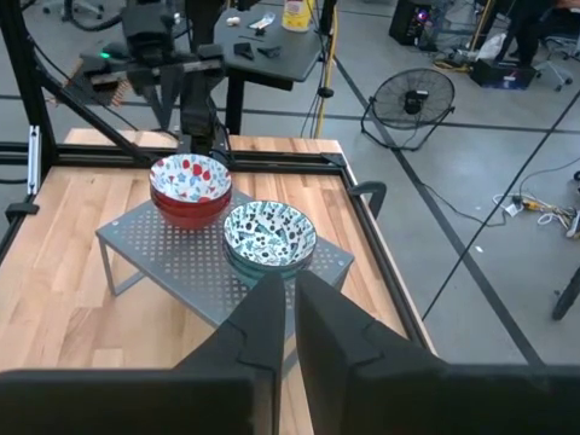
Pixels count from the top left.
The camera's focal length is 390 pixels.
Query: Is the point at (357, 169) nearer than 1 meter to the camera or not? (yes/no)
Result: No.
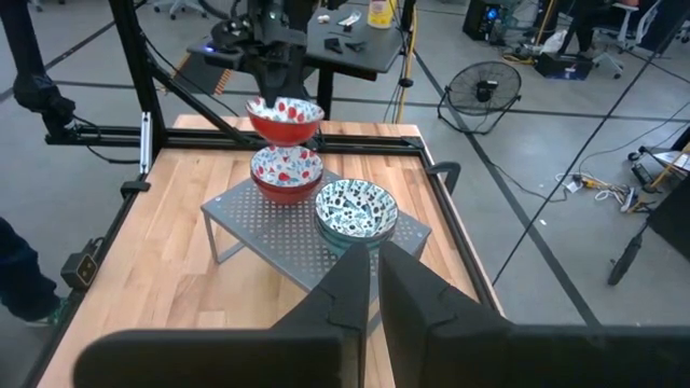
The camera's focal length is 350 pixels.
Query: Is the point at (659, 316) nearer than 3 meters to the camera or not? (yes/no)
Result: Yes.
